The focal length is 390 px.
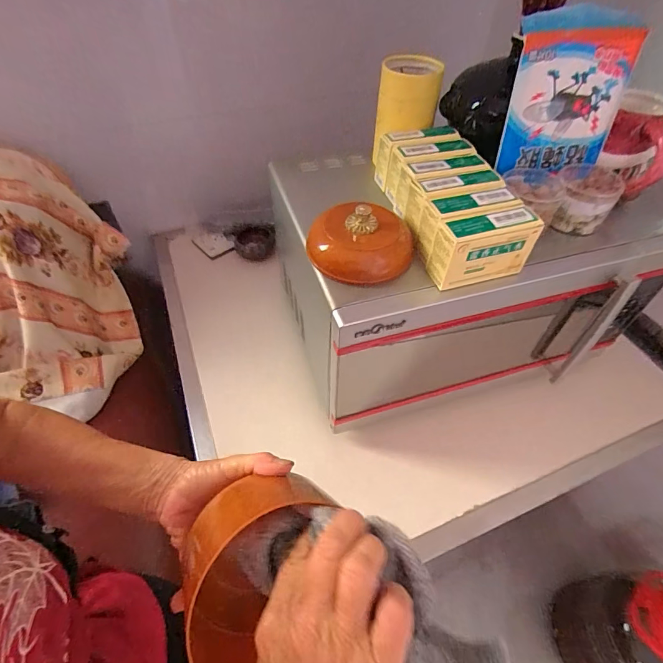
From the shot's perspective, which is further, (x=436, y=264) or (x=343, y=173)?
(x=343, y=173)

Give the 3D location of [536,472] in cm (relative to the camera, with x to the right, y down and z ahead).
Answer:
(31.5, 21.7, 60.6)

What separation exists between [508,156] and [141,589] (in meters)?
0.653

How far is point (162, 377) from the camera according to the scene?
854mm

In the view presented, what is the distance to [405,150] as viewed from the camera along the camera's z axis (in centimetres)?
50.7

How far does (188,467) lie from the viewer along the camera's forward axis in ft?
1.127

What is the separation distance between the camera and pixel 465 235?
0.400 meters

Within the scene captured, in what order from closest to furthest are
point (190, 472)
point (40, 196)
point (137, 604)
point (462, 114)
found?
point (190, 472) → point (137, 604) → point (462, 114) → point (40, 196)

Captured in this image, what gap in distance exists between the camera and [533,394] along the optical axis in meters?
0.701

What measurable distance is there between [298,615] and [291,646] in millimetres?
13

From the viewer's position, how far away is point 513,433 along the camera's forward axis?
0.649m

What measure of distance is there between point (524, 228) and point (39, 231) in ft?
2.280

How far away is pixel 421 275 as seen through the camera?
457 millimetres

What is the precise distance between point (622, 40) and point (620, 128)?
112mm

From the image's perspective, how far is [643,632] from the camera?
0.687 m

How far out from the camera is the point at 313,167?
62.5 cm

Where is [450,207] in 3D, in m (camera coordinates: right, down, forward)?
(0.128, -0.134, 0.425)

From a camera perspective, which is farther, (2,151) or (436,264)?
(2,151)

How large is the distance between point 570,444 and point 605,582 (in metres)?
0.475

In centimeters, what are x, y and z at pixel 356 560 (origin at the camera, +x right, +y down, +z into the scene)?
(1.3, 12.2, 21.0)

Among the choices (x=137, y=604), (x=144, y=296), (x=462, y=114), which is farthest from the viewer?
(x=144, y=296)

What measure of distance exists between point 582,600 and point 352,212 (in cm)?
99.8

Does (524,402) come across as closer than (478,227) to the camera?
No
